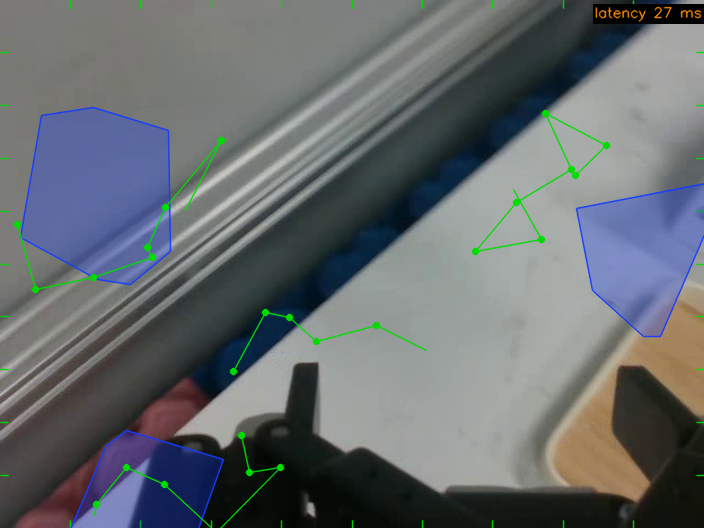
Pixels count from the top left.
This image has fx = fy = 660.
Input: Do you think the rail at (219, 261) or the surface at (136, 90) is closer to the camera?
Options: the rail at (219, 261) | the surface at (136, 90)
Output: the surface at (136, 90)
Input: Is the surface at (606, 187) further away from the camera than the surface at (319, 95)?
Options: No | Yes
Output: No
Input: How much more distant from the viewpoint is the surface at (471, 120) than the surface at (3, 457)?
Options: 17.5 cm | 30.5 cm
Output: 30.5 cm
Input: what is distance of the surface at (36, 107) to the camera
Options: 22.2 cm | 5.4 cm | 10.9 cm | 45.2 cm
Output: 45.2 cm
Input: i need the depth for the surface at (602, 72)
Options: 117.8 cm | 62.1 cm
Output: 62.1 cm
